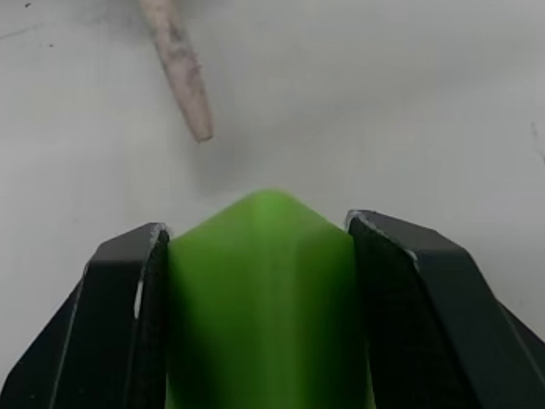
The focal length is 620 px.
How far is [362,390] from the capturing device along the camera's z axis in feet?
0.29

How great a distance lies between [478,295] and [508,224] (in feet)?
0.13

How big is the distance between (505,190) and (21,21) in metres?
0.10

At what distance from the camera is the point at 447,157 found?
0.359 ft

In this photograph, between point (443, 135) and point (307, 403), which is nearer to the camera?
point (307, 403)

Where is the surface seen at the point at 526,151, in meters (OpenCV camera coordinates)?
(0.044, -0.009, 0.111)

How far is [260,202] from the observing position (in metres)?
0.08

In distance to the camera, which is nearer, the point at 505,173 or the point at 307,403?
the point at 307,403

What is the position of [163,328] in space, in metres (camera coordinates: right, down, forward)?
(-0.015, 0.017, 0.083)

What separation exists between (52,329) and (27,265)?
0.112ft

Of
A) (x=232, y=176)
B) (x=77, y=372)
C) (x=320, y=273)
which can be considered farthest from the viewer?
(x=232, y=176)

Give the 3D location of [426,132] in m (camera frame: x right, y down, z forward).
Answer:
(0.027, -0.013, 0.111)

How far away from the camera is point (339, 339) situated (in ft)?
0.28

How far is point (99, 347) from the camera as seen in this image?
6.4 centimetres

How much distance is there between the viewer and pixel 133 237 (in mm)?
89

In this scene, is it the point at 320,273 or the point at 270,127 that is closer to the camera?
the point at 320,273

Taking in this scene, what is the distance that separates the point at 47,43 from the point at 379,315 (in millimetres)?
79

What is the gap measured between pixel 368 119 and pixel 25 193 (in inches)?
2.43

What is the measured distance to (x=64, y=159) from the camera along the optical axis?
105 millimetres

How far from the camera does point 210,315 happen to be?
0.08 metres

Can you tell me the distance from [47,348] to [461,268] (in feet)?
0.16

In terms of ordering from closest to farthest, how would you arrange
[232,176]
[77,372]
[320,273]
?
[77,372]
[320,273]
[232,176]

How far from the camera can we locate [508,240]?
0.10 meters
